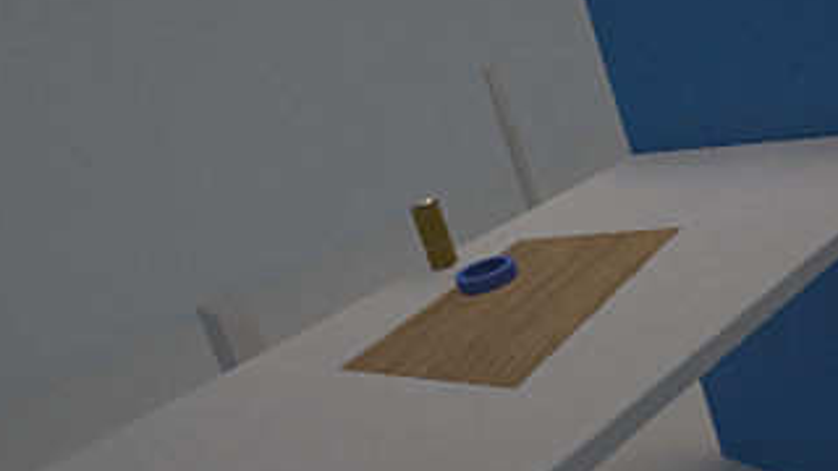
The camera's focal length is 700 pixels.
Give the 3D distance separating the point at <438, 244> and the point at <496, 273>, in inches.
8in
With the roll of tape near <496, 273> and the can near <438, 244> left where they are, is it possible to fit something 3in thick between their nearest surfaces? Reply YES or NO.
YES
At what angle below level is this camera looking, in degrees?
13°
